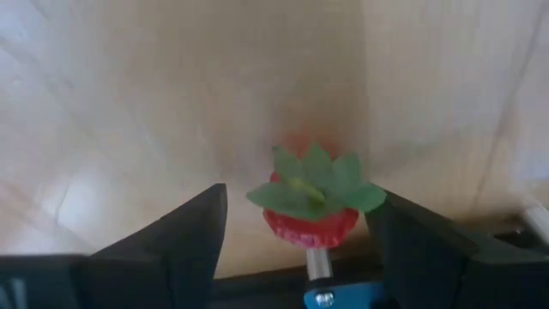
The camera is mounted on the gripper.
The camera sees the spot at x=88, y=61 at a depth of 8 centimetres.
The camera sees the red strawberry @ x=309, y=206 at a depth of 9 centimetres.
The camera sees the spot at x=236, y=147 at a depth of 10 centimetres.
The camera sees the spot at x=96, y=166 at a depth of 10 centimetres.
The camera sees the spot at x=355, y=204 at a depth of 9 centimetres.
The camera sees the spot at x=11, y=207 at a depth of 12 centimetres.
